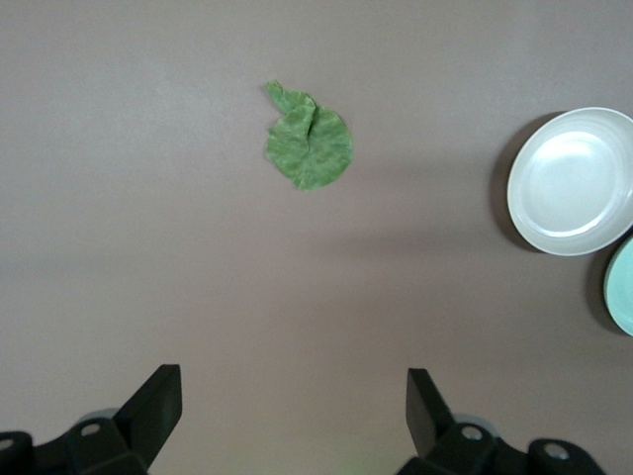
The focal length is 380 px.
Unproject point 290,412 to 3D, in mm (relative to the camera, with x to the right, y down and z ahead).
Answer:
(-47, 271, 607)

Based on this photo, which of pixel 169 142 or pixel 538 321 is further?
pixel 538 321

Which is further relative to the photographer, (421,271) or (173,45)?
(421,271)

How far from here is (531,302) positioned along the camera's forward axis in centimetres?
57.6

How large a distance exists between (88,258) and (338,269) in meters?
0.353

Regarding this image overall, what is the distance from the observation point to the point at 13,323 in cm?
55.3

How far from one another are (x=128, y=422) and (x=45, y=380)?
606 mm

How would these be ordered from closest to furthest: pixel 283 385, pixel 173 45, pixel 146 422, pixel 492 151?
1. pixel 146 422
2. pixel 173 45
3. pixel 492 151
4. pixel 283 385

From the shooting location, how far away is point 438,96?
19.64 inches

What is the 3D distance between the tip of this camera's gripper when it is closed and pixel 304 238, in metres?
0.381

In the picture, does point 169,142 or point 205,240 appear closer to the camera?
point 169,142

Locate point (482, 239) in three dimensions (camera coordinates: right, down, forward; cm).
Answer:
(23.3, -0.3, 54.9)

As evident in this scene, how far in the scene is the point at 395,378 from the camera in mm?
599

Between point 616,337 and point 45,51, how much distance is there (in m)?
0.901

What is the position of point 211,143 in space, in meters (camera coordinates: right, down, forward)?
(-0.143, -0.129, 0.503)

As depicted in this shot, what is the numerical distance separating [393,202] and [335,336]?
218 mm

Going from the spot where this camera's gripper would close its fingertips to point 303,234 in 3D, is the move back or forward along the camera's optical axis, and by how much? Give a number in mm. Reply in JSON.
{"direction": "forward", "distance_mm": 373}

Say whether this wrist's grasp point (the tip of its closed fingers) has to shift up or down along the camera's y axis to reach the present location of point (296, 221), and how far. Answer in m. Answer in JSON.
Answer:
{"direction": "up", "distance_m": 0.091}

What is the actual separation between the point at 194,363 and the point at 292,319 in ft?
0.545

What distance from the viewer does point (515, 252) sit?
0.556 metres

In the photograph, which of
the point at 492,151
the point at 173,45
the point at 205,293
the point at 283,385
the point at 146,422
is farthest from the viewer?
the point at 283,385

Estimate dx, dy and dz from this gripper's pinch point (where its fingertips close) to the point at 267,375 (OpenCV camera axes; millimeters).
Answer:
(-70, 144, 425)

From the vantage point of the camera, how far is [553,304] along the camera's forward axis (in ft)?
1.897

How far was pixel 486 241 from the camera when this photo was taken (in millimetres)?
550

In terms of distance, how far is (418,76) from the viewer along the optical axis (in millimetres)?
492

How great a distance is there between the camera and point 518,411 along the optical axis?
623 millimetres

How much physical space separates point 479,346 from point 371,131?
367 millimetres
